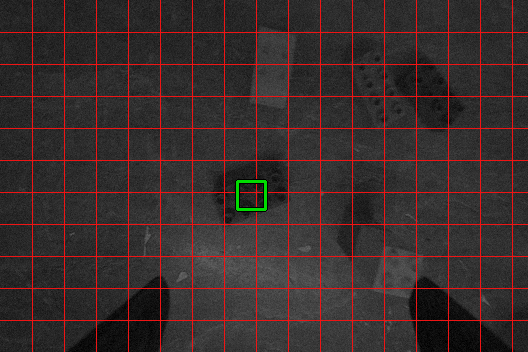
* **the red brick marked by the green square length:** 63 mm
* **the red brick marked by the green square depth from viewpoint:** 217 mm
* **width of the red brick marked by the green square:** 33 mm
